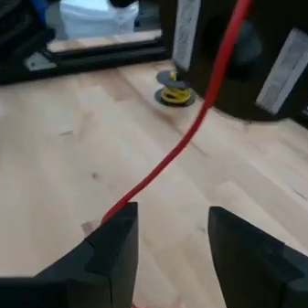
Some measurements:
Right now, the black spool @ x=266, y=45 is 0.08 metres from the gripper tips.
